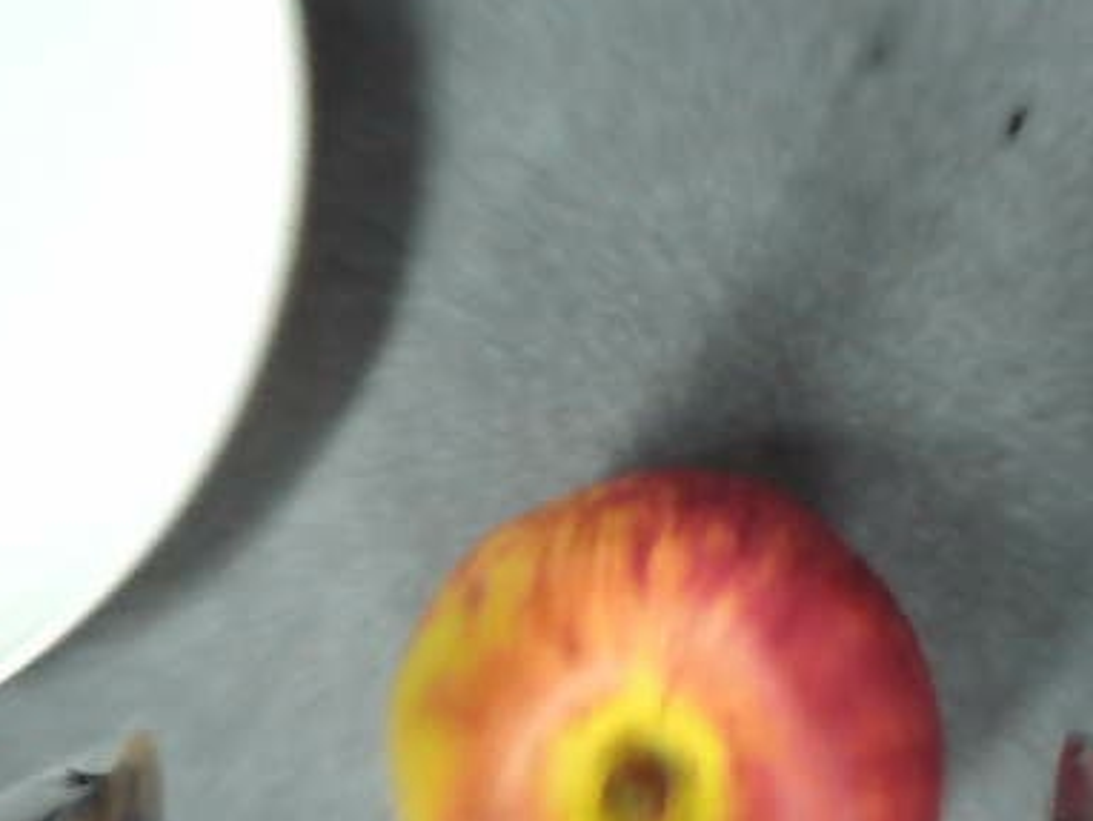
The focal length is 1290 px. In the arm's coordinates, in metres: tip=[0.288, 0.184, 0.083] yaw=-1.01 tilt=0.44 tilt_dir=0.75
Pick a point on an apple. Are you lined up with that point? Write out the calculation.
Apple: pixel (665, 753)
Spot straight below the gripper: (624, 753)
Error right in the image ≈ 0.005 m
Error up in the image ≈ 0.000 m
Image right, in the arm's axes = (cos(yaw), sin(yaw)) = (cos(-1.01), sin(-1.01)) = (0.532, -0.847)
Image up, in the arm's axes = (-sin(yaw), cos(yaw)) = (0.847, 0.532)
Move = error right * image right + error up * image up = 0.005 * (0.532, -0.847) + 0.000 * (0.847, 0.532) = (0.003, -0.004) m
Goal = tip + move = (0.288, 0.184) + (0.003, -0.004) = (0.291, 0.180) m
Length of the move = sqrt(0.003^2 + (-0.004)^2) = 0.005 m
Lined up (within 0.02 m)? 0.005 < 0.02, so yes
